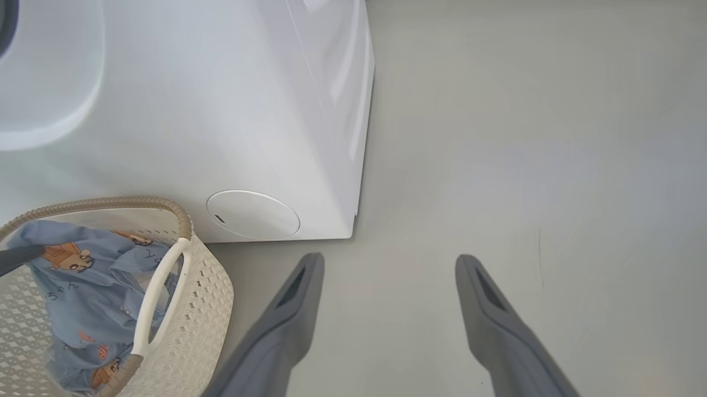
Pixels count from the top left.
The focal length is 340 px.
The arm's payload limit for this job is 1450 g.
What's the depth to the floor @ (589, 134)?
47.0 cm
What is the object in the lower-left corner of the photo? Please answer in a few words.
A cream basket holding blue fabric
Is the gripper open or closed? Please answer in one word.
Open
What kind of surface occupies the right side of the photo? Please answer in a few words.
A plain grey floor
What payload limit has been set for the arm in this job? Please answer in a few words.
1450 g
